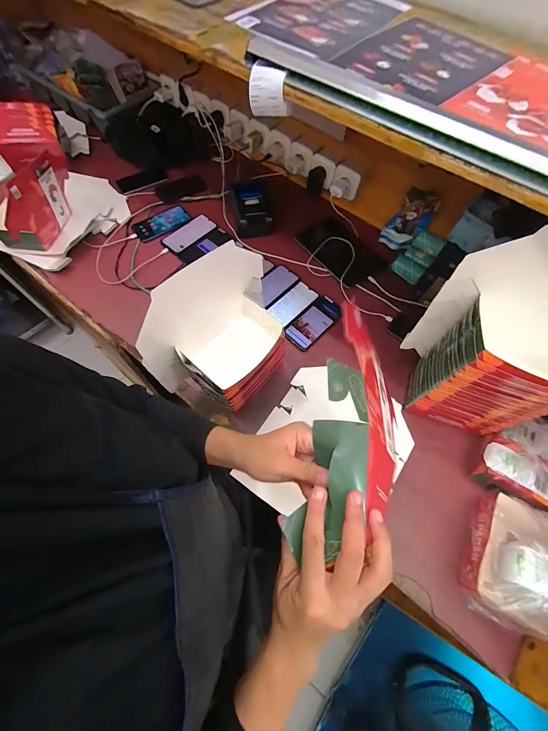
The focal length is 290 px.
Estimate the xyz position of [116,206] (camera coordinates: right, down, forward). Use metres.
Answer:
(-0.508, -0.510, 0.918)

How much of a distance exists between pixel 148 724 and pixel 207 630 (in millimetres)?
75

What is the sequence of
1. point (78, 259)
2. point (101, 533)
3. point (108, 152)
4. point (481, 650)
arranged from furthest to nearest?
1. point (108, 152)
2. point (78, 259)
3. point (481, 650)
4. point (101, 533)

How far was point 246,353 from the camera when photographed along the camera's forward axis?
0.78m

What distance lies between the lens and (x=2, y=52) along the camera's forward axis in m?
1.10

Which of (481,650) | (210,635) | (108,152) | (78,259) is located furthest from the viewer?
(108,152)

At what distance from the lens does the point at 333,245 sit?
3.217 feet

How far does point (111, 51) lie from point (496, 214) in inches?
57.34

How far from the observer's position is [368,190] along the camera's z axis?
0.94 meters

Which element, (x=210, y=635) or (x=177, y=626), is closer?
(x=177, y=626)

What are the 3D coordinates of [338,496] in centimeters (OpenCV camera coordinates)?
(5.9, 12.1, 27.1)

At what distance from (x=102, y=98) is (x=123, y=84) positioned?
0.10 metres

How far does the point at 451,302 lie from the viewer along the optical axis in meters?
0.52

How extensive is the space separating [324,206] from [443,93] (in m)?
0.47

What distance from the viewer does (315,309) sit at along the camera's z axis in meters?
0.79

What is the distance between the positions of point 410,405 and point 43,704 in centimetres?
67.2

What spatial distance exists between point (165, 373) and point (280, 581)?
1.279ft

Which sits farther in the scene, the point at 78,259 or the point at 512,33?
the point at 78,259

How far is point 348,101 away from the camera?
41.5 cm

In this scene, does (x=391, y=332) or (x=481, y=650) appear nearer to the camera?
(x=481, y=650)

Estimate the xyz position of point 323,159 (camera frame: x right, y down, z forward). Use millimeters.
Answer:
(146, -614, 864)

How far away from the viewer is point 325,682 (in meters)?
1.01

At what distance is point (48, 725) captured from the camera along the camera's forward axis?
0.14 metres
